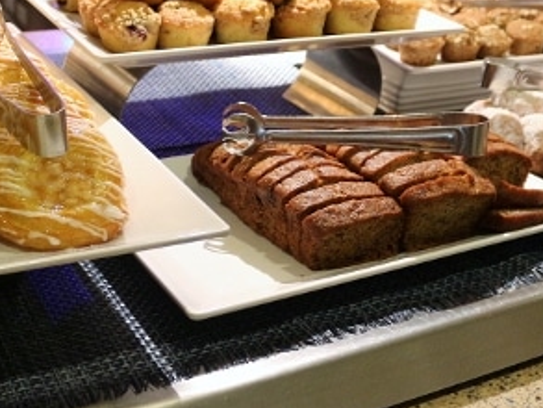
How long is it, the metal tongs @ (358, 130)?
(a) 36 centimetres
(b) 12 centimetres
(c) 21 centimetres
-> c
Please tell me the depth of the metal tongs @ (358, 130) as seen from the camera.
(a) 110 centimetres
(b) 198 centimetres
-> a
